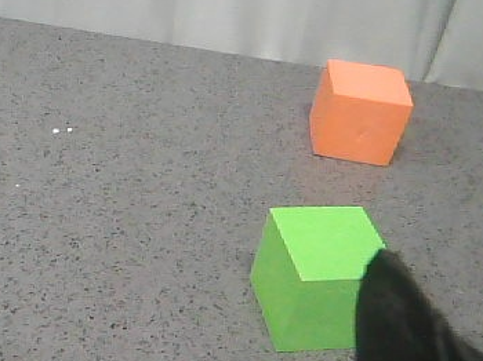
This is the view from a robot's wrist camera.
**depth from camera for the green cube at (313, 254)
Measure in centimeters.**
Depth: 38.2 centimeters.

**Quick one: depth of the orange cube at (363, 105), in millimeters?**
Its depth is about 531 millimeters.

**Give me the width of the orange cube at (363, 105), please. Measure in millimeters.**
roughly 78 millimeters

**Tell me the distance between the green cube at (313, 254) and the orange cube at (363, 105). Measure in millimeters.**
roughly 194 millimeters

